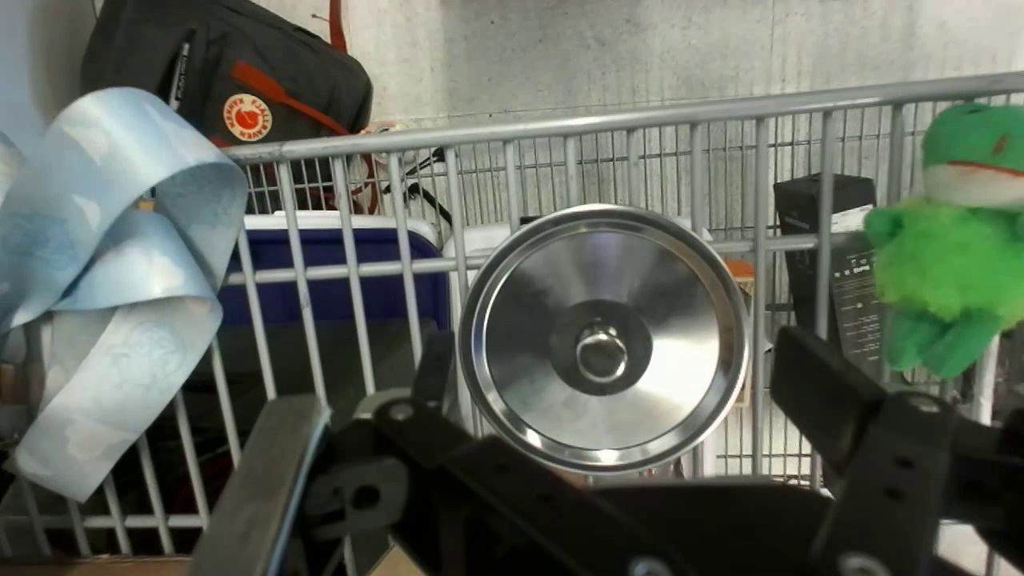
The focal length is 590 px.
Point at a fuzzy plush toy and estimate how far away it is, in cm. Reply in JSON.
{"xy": [947, 237], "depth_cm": 15.6}
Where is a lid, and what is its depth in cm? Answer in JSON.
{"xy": [602, 330], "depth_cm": 19.2}
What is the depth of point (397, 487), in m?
0.115
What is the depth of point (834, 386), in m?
0.134
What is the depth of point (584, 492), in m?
0.088
